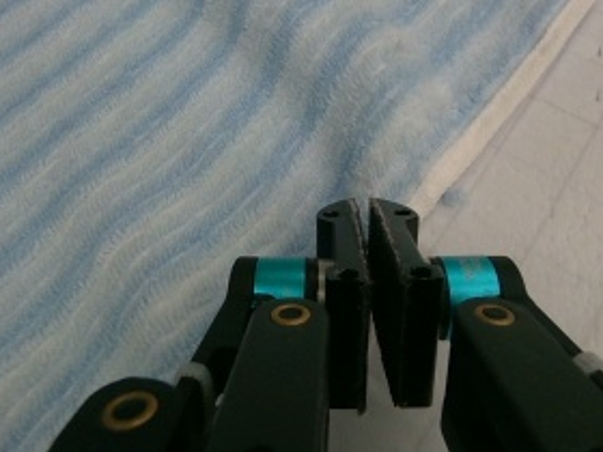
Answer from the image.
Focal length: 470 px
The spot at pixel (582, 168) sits 4.9 in from the camera.
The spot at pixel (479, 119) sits 5.3 in from the camera.
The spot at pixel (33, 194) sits 5.0 in from the camera.
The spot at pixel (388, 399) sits 3.6 in from the camera.
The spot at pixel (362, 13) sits 6.0 in from the camera.
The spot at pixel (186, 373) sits 2.6 in from the camera.
